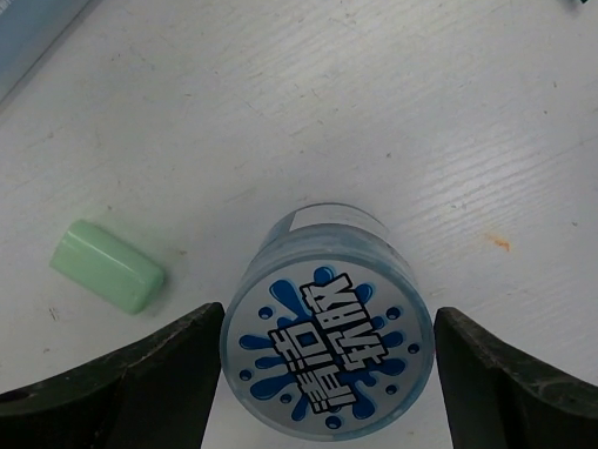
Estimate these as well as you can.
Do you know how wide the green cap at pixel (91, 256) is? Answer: Approximately 2.3cm.
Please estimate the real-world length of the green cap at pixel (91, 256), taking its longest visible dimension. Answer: Approximately 4.0cm.
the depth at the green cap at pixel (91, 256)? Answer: Approximately 18.0cm.
